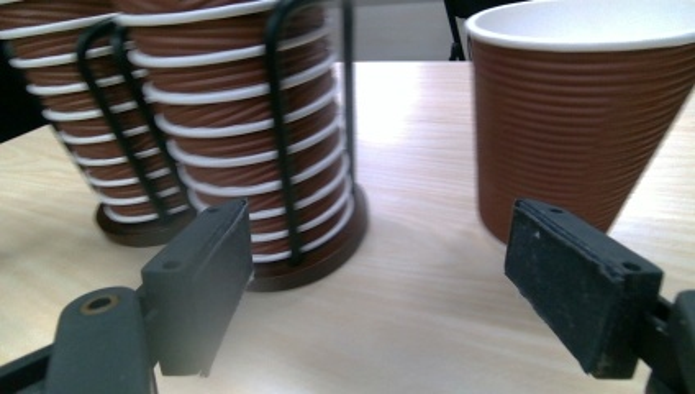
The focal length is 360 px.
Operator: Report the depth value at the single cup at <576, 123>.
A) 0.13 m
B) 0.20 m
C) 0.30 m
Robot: A
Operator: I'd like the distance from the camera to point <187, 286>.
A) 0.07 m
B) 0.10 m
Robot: A
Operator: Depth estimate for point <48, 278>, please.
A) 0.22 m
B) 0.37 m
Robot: A
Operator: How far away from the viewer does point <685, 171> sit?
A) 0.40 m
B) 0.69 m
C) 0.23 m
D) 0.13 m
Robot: C
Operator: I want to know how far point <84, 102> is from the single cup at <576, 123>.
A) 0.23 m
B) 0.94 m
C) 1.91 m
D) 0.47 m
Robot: A
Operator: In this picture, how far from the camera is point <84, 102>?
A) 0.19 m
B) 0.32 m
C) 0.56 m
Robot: A
